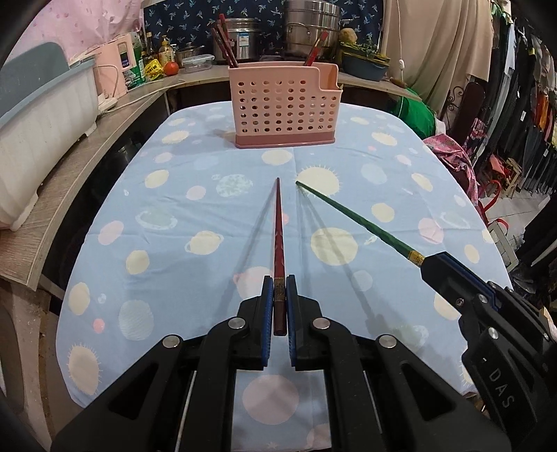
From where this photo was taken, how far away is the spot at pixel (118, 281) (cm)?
19.7 centimeters
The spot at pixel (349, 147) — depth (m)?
0.366 meters
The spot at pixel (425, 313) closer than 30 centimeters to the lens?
yes
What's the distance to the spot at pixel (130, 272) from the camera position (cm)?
20.5 centimeters
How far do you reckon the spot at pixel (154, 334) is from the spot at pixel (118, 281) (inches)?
3.3 inches
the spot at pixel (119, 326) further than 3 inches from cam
yes
